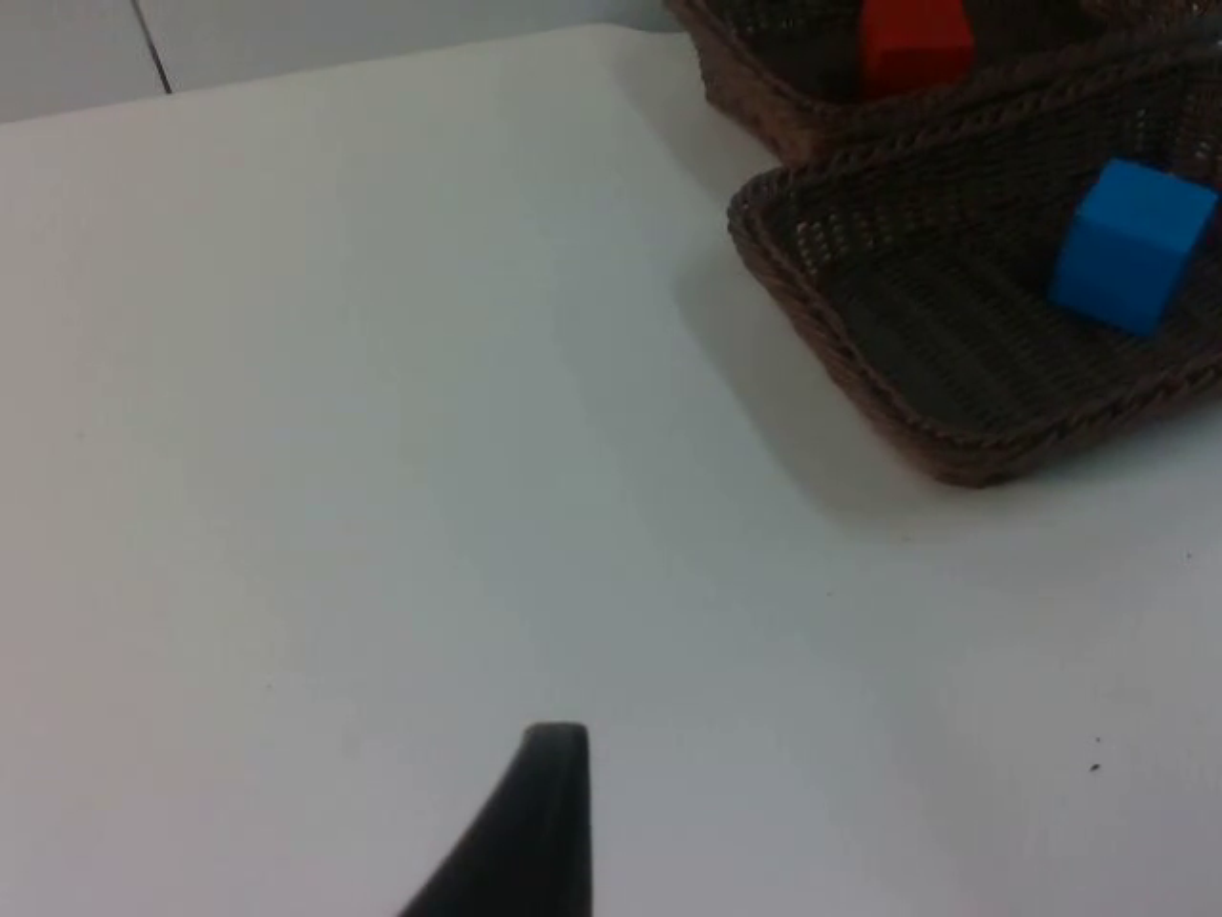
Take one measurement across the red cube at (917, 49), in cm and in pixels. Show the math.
Physical size ≈ 5.5 cm
Endpoints: (862, 49), (972, 49)
Apparent size = 972 - 862 = 110 px
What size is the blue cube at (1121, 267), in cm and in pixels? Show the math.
Physical size ≈ 6.9 cm
Endpoints: (1100, 320), (1161, 172)
Apparent size = √((1161 - 1100)² + (320 - 172)²) = 160 px
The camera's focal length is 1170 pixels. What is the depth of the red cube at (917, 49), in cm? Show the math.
Distance = focal length · physical size / apparent size = 1170 · 5.5 / 110 = 58.5 cm
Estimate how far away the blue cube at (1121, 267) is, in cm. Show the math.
Distance = focal length · physical size / apparent size = 1170 · 6.9 / 160 = 50.5 cm
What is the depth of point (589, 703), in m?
0.442
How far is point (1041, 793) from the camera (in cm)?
41.3
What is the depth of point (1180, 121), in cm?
59.6
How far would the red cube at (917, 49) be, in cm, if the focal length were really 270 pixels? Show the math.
Distance = focal length · physical size / apparent size = 270 · 5.5 / 110 = 13.5 cm
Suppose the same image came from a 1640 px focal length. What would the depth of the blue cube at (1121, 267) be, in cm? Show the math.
Distance = focal length · physical size / apparent size = 1640 · 6.9 / 160 = 70.7 cm
